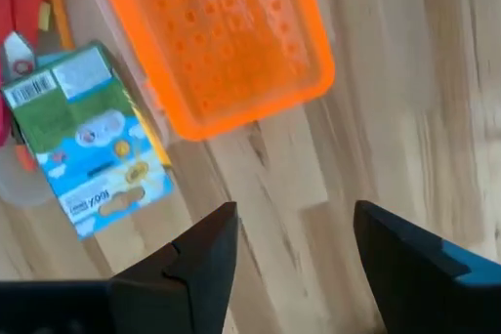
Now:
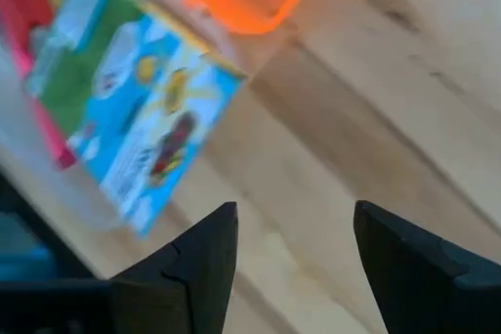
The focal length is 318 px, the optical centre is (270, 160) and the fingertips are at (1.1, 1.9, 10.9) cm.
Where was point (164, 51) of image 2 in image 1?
[139, 147]
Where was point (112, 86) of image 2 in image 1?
[91, 142]
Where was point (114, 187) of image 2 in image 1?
[69, 204]
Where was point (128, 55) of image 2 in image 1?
[112, 131]
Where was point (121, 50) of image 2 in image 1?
[107, 125]
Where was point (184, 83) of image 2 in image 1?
[144, 171]
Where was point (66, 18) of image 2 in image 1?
[70, 71]
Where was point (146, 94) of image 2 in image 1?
[115, 162]
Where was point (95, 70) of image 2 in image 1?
[81, 123]
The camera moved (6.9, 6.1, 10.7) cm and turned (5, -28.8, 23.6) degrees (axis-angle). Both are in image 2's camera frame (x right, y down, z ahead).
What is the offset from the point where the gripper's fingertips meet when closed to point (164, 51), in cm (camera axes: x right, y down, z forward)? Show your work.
Match in image 1: (139, 147)
Lens distortion: small
Corrected for the turn = (139, 147) rotated by (-5, 28.8, -23.6) degrees = (312, 193)
Disparity in x = 312 - 164 = 148 px
Pixels from centre = 312 - 270 = 42 px
Depth = (focal length * move right - pixels from centre * move ahead) / disparity = (318 * 6.9 - 42 * 10.7) / 148 = (2194.2 - 449.4) / 148 = 1744.8 / 148 = 11.8 cm
Right of the camera = (x - centre x) * depth / focal length = (164 - 270) * 11.8 / 318 = -3.9 cm
Down from the camera = (y - centre y) * depth / focal length = (51 - 160) * 11.8 / 318 = -4.0 cm
From the fingertips = (right, down, depth) - fingertips = (-3.9, -4.0, 11.8) - (1.1, 1.9, 10.9) = (-5.0, -5.9, 0.9) cm
Between the fingers? no
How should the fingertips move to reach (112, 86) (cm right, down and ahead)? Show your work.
Match in image 1: (91, 142)
Lens distortion: small
Corrected for the turn = (91, 142) rotated by (-5, 28.8, -23.6) degrees = (274, 204)
Disparity in x = 274 - 112 = 162 px
Pixels from centre = 274 - 270 = 4 px
Depth = (focal length * move right - pixels from centre * move ahead) / disparity = (318 * 6.9 - 4 * 10.7) / 162 = (2194.2 - 42.8) / 162 = 2151.4 / 162 = 13.3 cm
Right of the camera = (x - centre x) * depth / focal length = (112 - 270) * 13.3 / 318 = -6.6 cm
Down from the camera = (y - centre y) * depth / focal length = (86 - 160) * 13.3 / 318 = -3.1 cm
From the fingertips = (right, down, depth) - fingertips = (-6.6, -3.1, 13.3) - (1.1, 1.9, 10.9) = (-7.7, -5.0, 2.4) cm
Between the fingers? no
